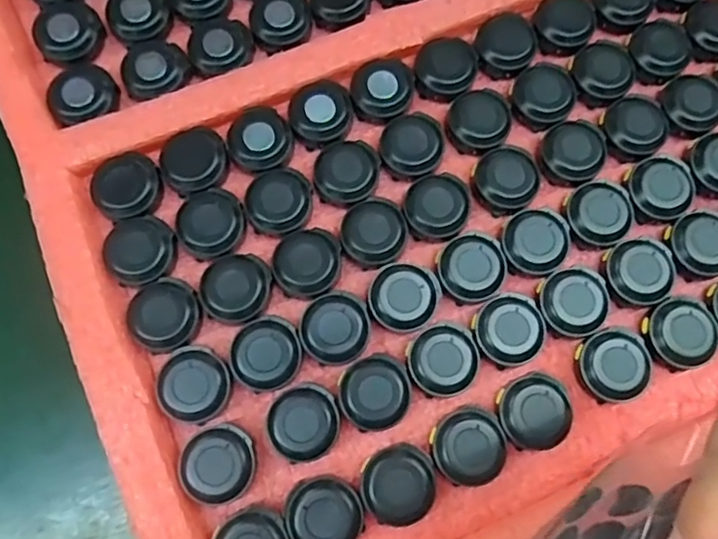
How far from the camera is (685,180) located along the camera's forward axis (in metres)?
0.274

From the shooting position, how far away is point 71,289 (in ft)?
0.828

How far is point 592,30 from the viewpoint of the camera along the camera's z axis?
297 mm

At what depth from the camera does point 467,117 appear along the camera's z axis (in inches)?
10.97

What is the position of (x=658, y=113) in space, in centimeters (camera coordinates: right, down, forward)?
(13.8, -7.2, 28.2)

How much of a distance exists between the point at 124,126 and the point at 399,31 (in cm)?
13.4

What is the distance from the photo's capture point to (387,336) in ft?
0.875

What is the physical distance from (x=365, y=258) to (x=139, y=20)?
15.5 centimetres

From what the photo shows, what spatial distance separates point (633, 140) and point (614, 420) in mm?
125

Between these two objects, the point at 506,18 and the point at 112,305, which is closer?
the point at 112,305

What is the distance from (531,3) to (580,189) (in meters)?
0.097

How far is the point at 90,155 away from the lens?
270 millimetres

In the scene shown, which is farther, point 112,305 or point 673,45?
point 673,45

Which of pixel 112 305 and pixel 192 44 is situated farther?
pixel 192 44

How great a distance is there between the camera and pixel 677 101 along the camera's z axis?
28.4cm

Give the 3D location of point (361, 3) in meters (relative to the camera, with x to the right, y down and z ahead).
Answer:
(0.001, -0.128, 0.296)

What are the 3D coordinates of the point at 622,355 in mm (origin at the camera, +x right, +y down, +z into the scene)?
(109, 35, 254)

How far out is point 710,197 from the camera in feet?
0.929

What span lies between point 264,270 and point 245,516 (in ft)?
0.323

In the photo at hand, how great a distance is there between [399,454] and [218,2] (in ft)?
0.735

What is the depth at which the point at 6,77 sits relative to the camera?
0.901 feet
